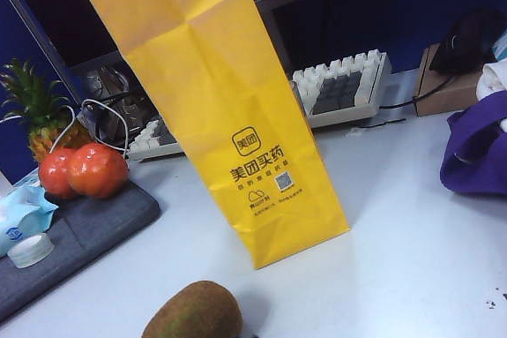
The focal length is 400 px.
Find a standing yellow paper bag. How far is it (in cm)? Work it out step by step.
Pixel: (235, 118)
Endpoints: (169, 129), (279, 60)
Size in pixels = sqrt((279 - 169)^2 + (129 - 60)^2) = 130 px
Actual size: about 9.4 cm
Depth = focal length * actual size / size in pixels = 400 * 9.4 / 130 = 28.9 cm
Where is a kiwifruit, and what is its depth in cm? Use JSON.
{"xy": [190, 330], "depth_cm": 26.5}
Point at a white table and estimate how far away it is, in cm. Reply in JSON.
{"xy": [393, 287], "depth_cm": 29.3}
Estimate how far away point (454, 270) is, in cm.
28.7
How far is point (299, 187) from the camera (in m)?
0.333
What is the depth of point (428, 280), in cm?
28.7
